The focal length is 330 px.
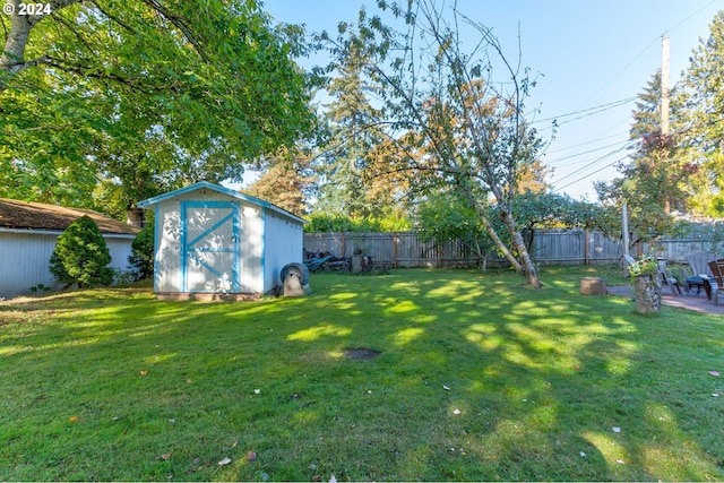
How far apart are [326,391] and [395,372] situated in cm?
77

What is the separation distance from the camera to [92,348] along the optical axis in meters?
4.04

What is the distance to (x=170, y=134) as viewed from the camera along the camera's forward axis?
7.03 metres

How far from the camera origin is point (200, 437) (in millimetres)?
2172

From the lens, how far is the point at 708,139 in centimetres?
1359

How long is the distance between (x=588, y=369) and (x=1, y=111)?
26.9ft

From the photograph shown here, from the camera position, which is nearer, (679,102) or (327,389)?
(327,389)

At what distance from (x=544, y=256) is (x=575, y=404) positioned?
44.3 feet

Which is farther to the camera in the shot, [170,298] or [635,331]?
[170,298]

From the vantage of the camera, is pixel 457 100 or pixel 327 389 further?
pixel 457 100

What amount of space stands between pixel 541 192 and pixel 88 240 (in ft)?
46.7

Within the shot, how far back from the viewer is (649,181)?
11.6 meters

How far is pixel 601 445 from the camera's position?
6.86ft

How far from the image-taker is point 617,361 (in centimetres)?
352

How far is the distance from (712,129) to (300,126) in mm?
16929

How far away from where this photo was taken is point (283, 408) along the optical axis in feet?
8.38

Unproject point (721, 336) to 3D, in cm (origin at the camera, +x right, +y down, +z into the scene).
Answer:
(468, 124, 432)

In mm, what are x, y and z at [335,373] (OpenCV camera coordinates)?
(-261, 1298, 3254)

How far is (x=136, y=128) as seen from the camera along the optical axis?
272 inches

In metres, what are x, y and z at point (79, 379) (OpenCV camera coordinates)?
(-2.64, 1.29, 3.11)

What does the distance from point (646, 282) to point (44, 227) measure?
531 inches

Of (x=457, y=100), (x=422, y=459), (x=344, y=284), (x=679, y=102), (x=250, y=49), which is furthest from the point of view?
(x=679, y=102)

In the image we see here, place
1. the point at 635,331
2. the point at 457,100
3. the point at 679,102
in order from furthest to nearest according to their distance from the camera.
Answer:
the point at 679,102 > the point at 457,100 > the point at 635,331
